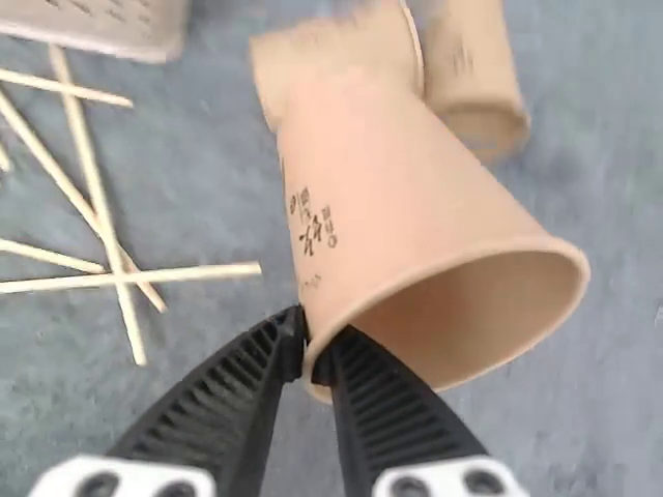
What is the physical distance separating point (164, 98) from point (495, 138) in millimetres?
215

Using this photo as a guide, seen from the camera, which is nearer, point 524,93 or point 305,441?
point 305,441

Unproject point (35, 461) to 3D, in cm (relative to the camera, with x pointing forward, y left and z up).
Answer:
(24.3, 16.0, -11.1)

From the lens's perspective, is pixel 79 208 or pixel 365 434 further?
pixel 79 208

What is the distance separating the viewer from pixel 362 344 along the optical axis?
0.374 feet

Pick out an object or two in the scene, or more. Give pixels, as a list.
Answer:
- paper cup (414,238)

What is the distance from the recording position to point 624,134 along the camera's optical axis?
0.374 metres

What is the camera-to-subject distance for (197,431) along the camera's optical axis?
0.085 meters

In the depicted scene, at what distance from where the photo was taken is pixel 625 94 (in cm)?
38.0

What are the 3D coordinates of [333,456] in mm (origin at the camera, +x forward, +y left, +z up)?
(283, 5, -125)

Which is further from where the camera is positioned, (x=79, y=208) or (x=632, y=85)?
(x=632, y=85)

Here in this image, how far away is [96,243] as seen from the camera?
0.865 feet

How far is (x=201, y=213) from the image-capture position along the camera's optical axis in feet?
0.927

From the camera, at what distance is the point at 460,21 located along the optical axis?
28.5cm

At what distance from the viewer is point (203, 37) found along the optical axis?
0.968 ft

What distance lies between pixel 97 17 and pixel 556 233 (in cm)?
32.4

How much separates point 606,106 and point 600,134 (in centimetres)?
2.5

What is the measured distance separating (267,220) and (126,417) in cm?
13.6
